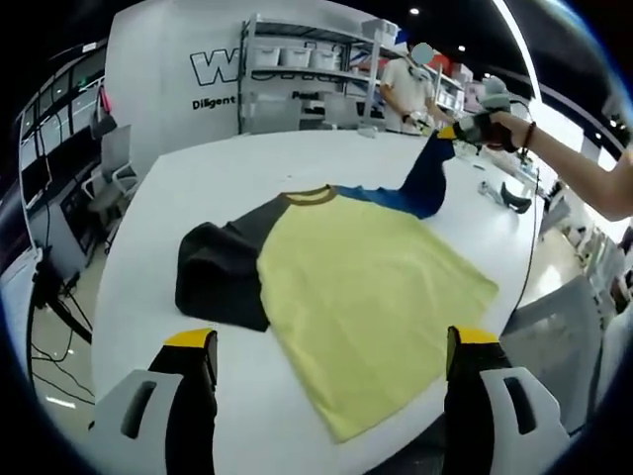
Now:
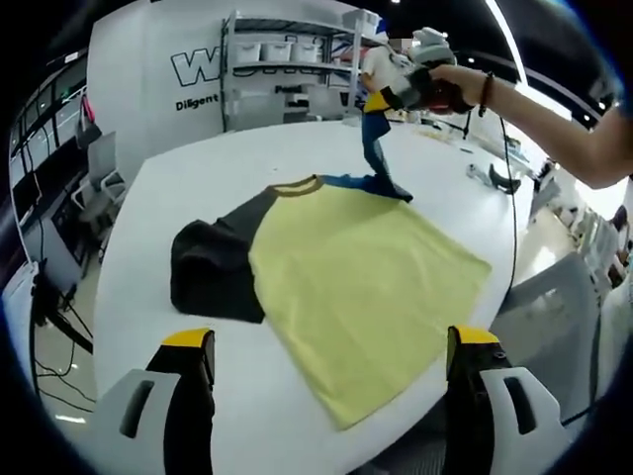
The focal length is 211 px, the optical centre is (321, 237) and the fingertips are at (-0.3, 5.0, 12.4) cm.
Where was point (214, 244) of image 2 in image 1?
[222, 249]
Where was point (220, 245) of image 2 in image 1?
[228, 250]
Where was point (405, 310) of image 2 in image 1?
[410, 327]
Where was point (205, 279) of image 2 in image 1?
[211, 283]
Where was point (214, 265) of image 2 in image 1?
[221, 270]
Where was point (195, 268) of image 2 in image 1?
[201, 271]
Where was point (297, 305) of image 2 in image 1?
[302, 316]
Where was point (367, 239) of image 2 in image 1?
[377, 254]
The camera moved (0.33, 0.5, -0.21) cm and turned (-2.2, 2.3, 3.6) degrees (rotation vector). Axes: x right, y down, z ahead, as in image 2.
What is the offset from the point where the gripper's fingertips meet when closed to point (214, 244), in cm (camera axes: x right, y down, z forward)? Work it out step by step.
Match in image 1: (222, 249)
Lens distortion: small
Corrected for the turn = (222, 249) rotated by (2.2, -2.3, -3.6) degrees = (212, 248)
Shift in y = 248 - 244 = 4 px, too small to triangulate
Depth ≈ 30.4 cm
Right of the camera ≈ -17.1 cm
Down from the camera ≈ 1.2 cm
Offset = (right, down, depth) - fingertips = (-17.1, 1.2, 30.4) - (-0.3, 5.0, 12.4) = (-16.8, -3.8, 18.0) cm
Would closing now pinch that exact spot? no
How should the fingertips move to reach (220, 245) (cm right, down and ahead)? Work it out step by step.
Match in image 1: (228, 250)
Lens distortion: small
Corrected for the turn = (228, 250) rotated by (2.2, -2.3, -3.6) degrees = (219, 248)
Shift in y = 248 - 245 = 3 px, too small to triangulate
Depth ≈ 30.5 cm
Right of the camera ≈ -16.0 cm
Down from the camera ≈ 1.3 cm
Offset = (right, down, depth) - fingertips = (-16.0, 1.3, 30.5) - (-0.3, 5.0, 12.4) = (-15.7, -3.7, 18.1) cm
Would closing now pinch that exact spot? no
